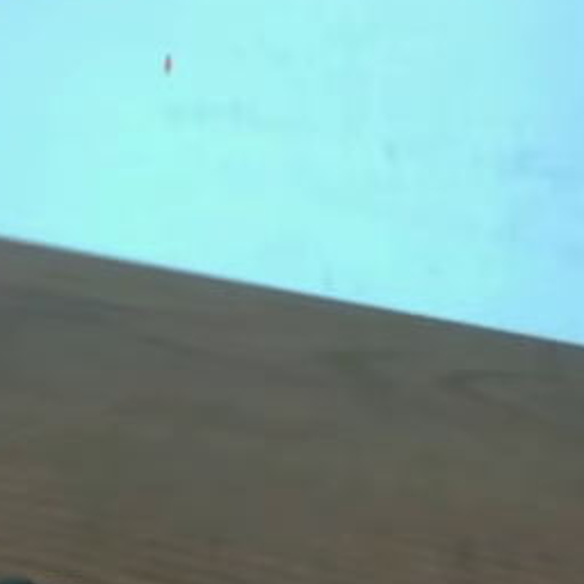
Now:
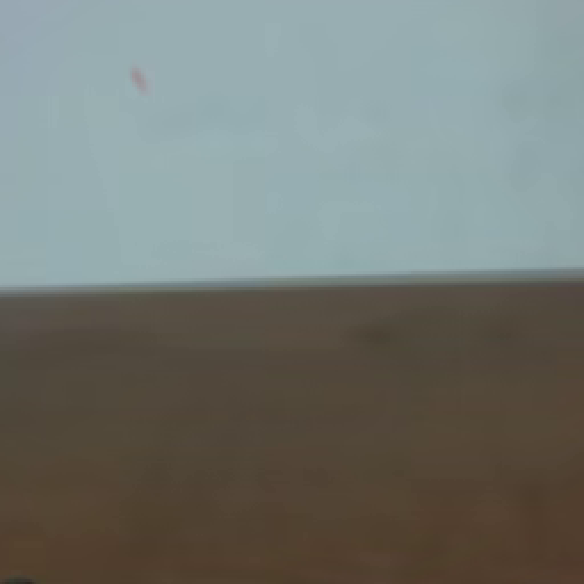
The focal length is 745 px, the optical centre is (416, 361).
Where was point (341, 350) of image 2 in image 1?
[310, 369]
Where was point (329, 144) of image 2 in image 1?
[339, 166]
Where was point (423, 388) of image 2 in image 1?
[383, 426]
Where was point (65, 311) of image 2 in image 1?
[42, 268]
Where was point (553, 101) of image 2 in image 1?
[559, 175]
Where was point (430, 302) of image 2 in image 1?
[403, 337]
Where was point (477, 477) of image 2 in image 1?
[421, 527]
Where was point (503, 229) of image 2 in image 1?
[486, 281]
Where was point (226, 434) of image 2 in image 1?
[187, 435]
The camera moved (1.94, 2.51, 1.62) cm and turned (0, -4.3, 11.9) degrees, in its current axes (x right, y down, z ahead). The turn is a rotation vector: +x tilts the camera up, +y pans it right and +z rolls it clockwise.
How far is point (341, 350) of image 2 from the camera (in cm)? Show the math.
In image 1: (310, 369)
Lens distortion: small
Corrected for the turn = (310, 369) rotated by (0, 4.3, -11.9) degrees = (370, 385)
Parallax in y = 385 - 350 = 35 px
Pixels from centre = 385 - 361 = 24 px
Depth = (focal length · move down - pixels from centre · move ahead) / parallax = (745 · 2.51 - 24 · 1.62) / 35 = (1869.95 - 38.88) / 35 = 1831.07 / 35 = 52.3 cm
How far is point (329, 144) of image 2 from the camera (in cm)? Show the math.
In image 1: (339, 166)
Lens distortion: small
Corrected for the turn = (339, 166) rotated by (0, 4.3, -11.9) degrees = (357, 182)
Parallax in y = 182 - 144 = 38 px
Pixels from centre = 182 - 361 = -179 px
Depth = (focal length · move down - pixels from centre · move ahead) / parallax = (745 · 2.51 - (-179) · 1.62) / 38 = (1869.95 - (-289.98)) / 38 = 2159.93 / 38 = 56.8 cm
